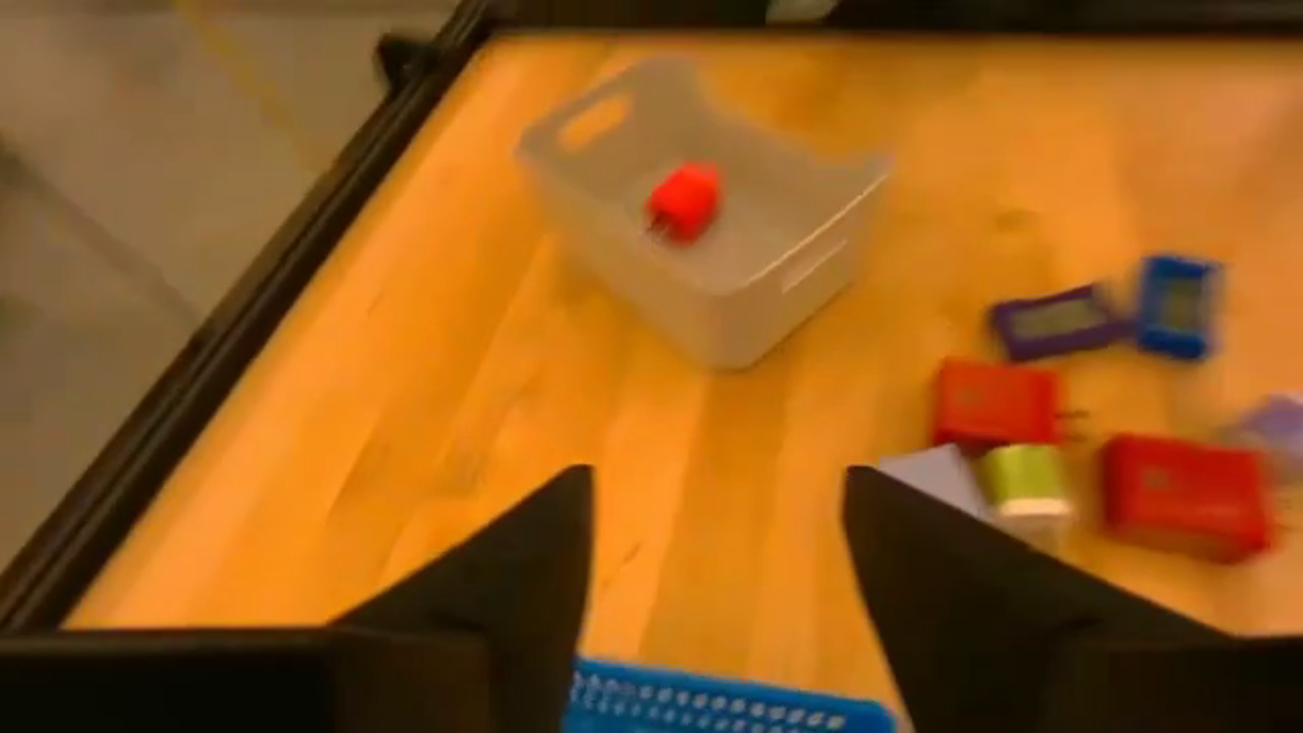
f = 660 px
Turning the image 90 degrees clockwise, in which half would the red charger at x=1183, y=487 land, bottom or top?
=> bottom
If this photo were rotated a quarter turn clockwise, which part would the red charger at x=1183, y=487 end up in, top or bottom?
=> bottom
